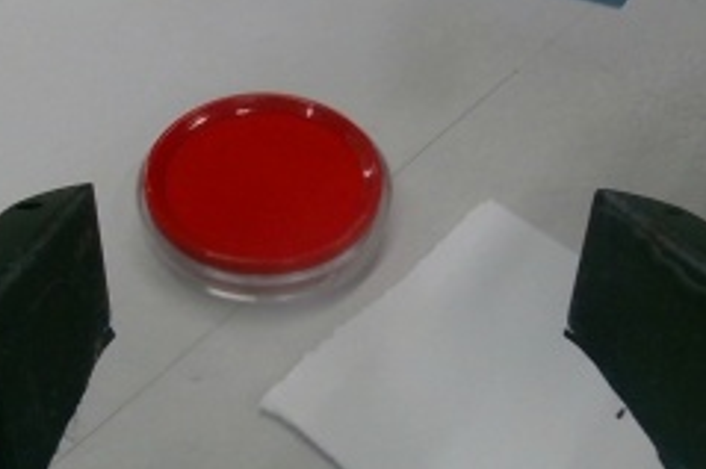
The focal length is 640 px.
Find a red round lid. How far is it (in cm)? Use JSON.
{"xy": [264, 175], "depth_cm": 20.7}
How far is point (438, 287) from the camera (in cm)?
19.8
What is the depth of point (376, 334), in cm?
18.8
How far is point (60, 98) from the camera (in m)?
0.243
